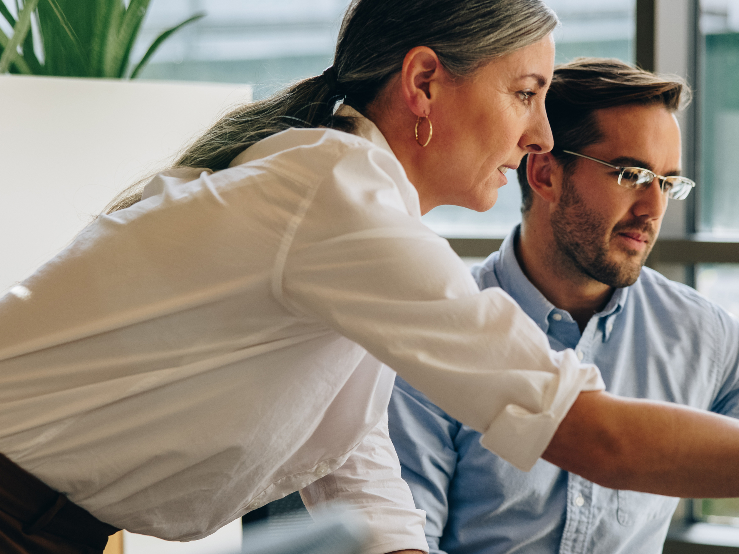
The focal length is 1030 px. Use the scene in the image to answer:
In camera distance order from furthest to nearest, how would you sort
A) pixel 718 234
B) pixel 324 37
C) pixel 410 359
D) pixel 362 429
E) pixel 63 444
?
1. pixel 324 37
2. pixel 718 234
3. pixel 362 429
4. pixel 63 444
5. pixel 410 359

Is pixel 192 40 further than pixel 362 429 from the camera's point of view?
Yes

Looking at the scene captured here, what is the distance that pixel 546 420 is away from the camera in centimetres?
79

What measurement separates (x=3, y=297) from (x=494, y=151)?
20.9 inches

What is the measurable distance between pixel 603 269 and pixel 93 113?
1.22 meters

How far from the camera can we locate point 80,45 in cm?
238

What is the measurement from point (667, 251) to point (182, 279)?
2.05m

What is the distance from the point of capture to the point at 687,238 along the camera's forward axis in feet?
8.96

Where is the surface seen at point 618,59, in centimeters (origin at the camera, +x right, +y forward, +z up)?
(68, 278, 60)

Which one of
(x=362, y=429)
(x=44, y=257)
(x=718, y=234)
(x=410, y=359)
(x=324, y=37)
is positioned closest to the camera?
(x=410, y=359)

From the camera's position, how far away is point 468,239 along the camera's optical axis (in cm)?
299

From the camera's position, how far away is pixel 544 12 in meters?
1.12

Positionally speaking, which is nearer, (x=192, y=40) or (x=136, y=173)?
(x=136, y=173)

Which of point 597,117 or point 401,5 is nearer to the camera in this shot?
point 401,5

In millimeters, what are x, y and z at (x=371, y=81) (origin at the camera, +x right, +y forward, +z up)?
(3, 1174, 223)

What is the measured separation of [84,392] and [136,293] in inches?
4.4

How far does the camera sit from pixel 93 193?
230 cm

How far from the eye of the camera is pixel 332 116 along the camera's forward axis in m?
1.20

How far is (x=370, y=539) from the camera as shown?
108cm

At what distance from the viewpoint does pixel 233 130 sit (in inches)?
46.5

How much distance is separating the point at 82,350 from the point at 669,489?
1.78 feet

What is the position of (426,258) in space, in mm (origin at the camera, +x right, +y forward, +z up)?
(47, 829, 15)

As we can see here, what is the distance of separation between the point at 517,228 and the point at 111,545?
1193 mm
